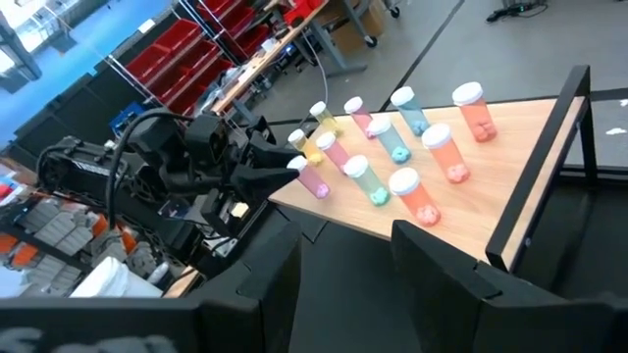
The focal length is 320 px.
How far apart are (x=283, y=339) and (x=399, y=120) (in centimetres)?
41.7

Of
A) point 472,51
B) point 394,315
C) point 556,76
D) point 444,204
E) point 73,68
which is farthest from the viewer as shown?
point 73,68

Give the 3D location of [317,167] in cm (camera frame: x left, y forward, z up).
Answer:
(-0.3, 51.0, 1.8)

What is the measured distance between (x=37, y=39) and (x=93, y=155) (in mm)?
4436

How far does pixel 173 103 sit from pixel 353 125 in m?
4.24

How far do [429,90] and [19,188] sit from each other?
123.80 inches

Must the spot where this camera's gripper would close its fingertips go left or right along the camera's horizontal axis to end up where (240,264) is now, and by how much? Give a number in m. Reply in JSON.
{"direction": "left", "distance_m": 0.027}

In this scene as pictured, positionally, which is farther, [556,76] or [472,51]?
[472,51]

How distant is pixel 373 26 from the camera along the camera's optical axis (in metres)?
3.55

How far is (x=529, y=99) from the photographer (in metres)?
1.74

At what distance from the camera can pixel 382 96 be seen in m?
2.72

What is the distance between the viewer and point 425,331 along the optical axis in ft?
0.26

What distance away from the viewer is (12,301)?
0.04 m

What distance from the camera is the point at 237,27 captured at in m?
4.48

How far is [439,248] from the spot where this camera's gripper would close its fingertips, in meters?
0.04

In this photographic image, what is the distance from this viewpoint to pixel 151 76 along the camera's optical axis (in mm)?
4026

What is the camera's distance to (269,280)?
2.51 inches

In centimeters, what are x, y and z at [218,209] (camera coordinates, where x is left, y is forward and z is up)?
(11.6, 37.8, -3.7)

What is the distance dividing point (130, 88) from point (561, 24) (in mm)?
4422

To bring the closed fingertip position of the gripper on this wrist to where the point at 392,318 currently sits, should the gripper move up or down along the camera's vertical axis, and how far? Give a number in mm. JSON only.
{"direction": "down", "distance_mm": 170}

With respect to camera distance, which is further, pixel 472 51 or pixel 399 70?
pixel 399 70

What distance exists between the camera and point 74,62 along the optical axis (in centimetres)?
377.9

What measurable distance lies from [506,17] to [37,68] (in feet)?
15.84

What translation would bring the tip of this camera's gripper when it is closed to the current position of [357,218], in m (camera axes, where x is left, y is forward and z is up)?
(-0.039, 0.265, -0.029)

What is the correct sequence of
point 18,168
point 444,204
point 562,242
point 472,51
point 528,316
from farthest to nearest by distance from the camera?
point 18,168 → point 472,51 → point 562,242 → point 444,204 → point 528,316

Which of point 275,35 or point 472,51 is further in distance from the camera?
point 275,35

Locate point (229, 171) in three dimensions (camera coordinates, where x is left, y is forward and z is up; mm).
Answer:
(109, 401, 9)
